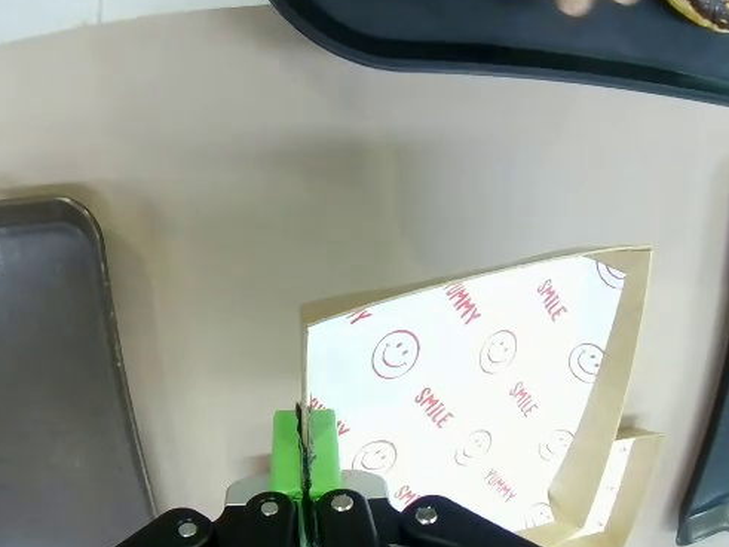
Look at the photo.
Does pixel [17, 253] lie beyond 70 cm of the camera?
Nope
Compute the depth of pixel [216, 21] in camera coordinates. [centimeters]
30
is pixel [582, 409] behind pixel [82, 385] depth-wise
Nope
i need the depth for pixel [343, 238]
[centimeters]
35
